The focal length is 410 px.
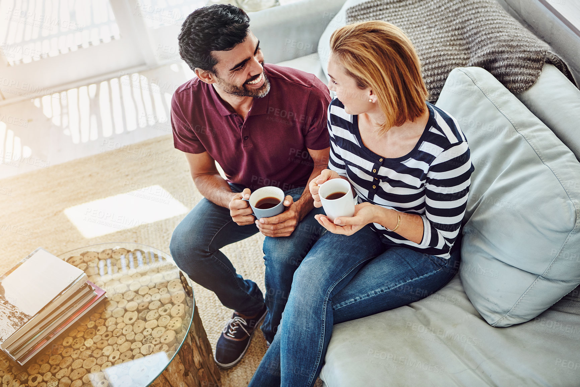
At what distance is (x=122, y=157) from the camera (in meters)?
2.59

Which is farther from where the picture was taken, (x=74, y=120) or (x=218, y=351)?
(x=74, y=120)

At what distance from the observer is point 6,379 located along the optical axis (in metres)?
1.10

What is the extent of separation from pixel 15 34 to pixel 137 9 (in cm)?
95

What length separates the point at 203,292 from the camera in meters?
1.80

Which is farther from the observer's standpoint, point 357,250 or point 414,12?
point 414,12

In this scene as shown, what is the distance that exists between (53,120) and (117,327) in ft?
7.76

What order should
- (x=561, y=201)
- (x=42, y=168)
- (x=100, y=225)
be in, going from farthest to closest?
(x=42, y=168), (x=100, y=225), (x=561, y=201)

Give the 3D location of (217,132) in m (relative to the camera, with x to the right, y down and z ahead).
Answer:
(-0.26, -0.22, 1.44)

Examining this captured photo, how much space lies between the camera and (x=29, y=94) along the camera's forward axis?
127 inches

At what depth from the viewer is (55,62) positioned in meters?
3.22

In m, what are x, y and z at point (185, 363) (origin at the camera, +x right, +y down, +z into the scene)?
(-0.31, 0.50, 1.20)

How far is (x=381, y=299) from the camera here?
1.18 meters

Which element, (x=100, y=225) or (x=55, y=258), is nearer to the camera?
(x=55, y=258)

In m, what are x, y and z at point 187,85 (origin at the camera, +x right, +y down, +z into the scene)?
(-0.36, -0.39, 1.45)

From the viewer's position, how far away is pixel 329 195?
112cm

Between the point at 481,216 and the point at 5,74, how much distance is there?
11.7 ft

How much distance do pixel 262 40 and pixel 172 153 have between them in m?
0.95

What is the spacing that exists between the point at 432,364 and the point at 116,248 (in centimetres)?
110

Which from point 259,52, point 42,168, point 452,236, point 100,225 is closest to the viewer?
point 452,236

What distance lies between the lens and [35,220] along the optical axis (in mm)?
2238

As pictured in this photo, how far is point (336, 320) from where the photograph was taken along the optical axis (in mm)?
1188

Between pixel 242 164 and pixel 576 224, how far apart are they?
40.2 inches
